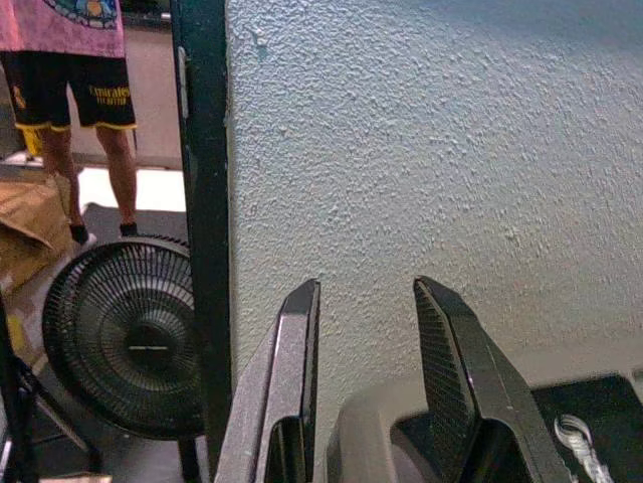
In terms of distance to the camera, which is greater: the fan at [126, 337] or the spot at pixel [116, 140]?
The spot at pixel [116, 140]
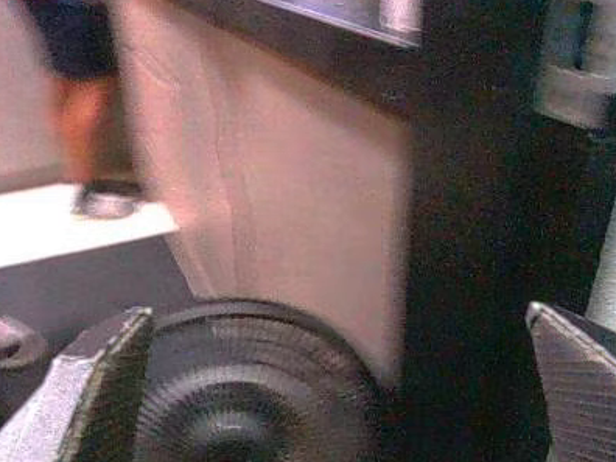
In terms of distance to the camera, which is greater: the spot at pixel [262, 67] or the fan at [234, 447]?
The spot at pixel [262, 67]
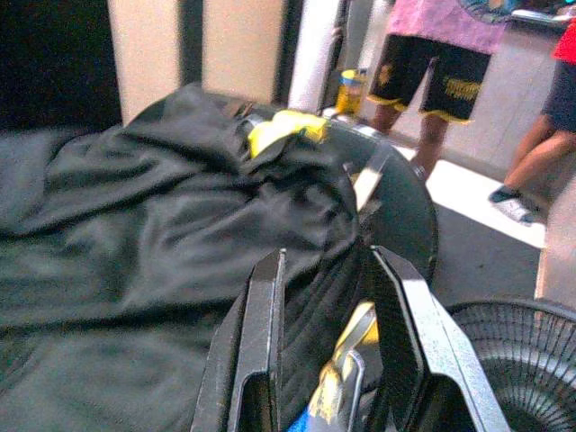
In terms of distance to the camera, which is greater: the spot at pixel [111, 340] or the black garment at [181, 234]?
The black garment at [181, 234]
